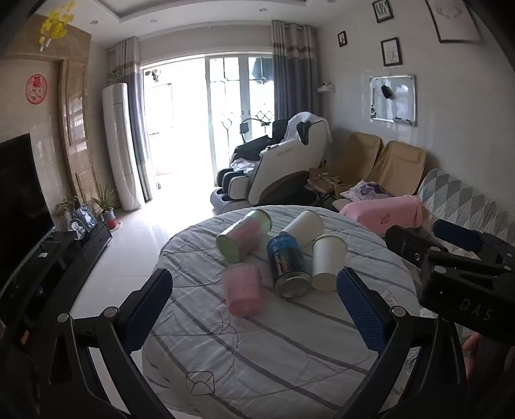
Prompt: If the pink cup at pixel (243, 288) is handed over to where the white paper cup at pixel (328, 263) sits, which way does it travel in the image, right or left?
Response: right

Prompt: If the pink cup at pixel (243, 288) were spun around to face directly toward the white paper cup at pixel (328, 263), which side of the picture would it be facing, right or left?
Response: right

